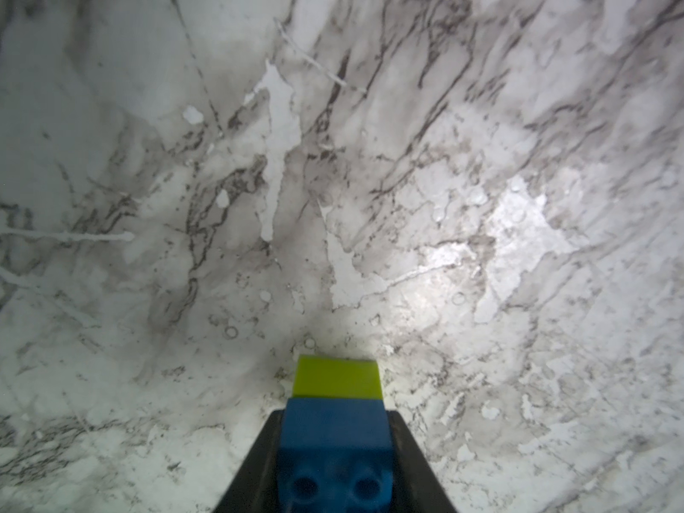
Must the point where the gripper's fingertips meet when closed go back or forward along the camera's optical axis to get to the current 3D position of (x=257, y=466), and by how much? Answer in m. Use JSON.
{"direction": "back", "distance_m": 0.027}

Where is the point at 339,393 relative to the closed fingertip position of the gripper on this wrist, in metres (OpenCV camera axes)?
(0.003, -0.012, -0.004)

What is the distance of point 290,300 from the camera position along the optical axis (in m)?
0.100

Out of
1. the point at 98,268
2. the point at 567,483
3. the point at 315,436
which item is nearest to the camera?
the point at 315,436

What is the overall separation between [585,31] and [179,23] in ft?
0.338

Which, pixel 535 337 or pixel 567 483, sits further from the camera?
pixel 567 483

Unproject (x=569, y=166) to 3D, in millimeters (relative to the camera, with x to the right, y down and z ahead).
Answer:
(67, -25, 88)

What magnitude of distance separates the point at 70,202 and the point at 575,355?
18.2 centimetres

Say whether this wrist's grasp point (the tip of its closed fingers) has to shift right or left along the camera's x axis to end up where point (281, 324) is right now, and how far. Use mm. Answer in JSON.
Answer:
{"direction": "left", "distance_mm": 18}

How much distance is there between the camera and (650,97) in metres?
0.082

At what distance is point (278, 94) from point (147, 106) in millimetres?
36

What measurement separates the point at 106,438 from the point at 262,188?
128 millimetres

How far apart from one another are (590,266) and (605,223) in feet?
0.045

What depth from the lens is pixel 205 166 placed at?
84 millimetres

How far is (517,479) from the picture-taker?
136mm

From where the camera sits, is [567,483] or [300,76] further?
[567,483]

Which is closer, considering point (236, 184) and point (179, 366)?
point (236, 184)

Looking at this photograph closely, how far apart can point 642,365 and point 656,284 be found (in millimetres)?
34

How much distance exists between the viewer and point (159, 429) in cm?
11.9

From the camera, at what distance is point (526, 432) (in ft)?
0.413

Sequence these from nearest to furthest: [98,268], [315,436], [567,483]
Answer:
[315,436] → [98,268] → [567,483]

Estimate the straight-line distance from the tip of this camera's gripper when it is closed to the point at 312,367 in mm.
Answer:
18

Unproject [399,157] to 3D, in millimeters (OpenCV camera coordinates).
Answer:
(17, -27, 85)

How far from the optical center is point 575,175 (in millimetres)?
89

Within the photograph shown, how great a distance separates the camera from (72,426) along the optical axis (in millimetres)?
118

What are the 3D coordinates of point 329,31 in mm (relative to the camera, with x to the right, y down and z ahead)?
(-3, -54, 74)

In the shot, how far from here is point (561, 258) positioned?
9.8 centimetres
